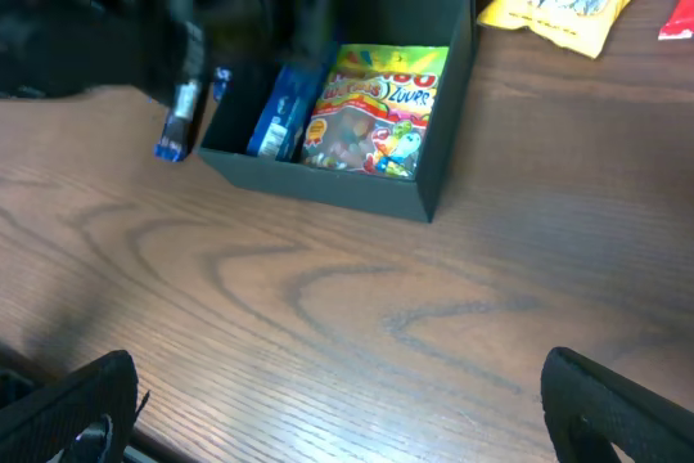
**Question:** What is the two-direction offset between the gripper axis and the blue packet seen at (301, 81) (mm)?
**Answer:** 33 mm to the left / 34 mm up

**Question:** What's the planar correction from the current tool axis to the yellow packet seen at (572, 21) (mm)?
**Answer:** 202 mm to the right / 86 mm up

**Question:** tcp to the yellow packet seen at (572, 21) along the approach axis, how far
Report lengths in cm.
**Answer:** approx. 32.3 cm

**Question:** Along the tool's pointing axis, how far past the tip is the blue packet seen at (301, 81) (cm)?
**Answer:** approx. 35.6 cm

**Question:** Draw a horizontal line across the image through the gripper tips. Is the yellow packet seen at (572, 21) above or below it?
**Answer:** above

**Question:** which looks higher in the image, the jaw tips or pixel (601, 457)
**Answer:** the jaw tips

